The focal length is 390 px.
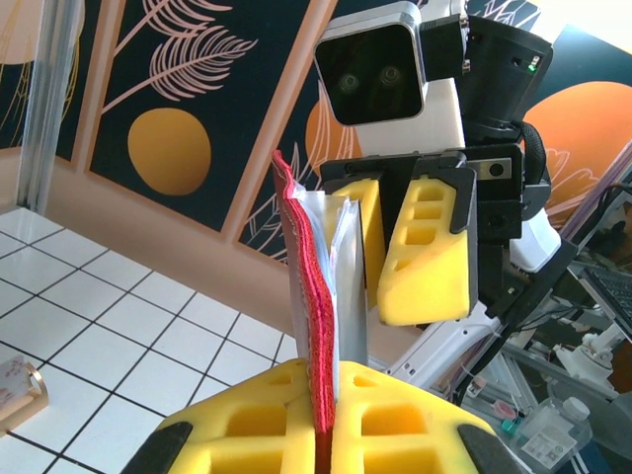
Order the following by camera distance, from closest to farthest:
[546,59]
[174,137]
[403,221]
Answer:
[403,221]
[546,59]
[174,137]

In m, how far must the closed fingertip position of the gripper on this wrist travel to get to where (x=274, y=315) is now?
0.81

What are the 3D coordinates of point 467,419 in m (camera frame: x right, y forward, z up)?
(0.026, 0.065, -0.030)

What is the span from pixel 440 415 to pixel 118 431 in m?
0.56

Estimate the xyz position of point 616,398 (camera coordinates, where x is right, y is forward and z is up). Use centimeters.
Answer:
(93.8, 119.9, -49.4)

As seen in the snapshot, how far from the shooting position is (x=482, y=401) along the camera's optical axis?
35.99 inches

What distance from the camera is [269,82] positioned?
0.71 m

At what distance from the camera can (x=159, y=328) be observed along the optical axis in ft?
2.23

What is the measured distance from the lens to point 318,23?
666mm

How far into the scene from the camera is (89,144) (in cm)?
80.2

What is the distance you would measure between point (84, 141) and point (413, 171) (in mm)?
827

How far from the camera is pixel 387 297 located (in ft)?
0.42

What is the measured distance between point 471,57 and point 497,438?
0.22 m

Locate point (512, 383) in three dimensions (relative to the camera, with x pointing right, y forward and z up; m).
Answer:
(0.536, 1.048, -0.391)

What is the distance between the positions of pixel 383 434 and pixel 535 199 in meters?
0.27

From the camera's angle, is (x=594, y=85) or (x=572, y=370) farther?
(x=572, y=370)

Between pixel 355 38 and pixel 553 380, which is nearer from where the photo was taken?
pixel 355 38

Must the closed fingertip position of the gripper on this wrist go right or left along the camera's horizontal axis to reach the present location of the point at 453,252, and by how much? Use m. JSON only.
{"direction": "right", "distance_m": 0.045}

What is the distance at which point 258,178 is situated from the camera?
0.78 metres

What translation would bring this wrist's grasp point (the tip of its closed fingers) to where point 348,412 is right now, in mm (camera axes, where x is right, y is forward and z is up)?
(4, -26, 4)

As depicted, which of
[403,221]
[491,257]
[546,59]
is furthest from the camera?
[546,59]

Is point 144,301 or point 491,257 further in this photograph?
point 144,301

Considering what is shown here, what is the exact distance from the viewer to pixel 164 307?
730 millimetres

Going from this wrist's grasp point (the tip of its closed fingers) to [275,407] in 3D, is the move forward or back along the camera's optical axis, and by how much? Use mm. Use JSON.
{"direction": "back", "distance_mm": 23}

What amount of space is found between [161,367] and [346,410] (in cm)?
62.1

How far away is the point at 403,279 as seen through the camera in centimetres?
12.7

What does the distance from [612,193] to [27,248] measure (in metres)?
1.02
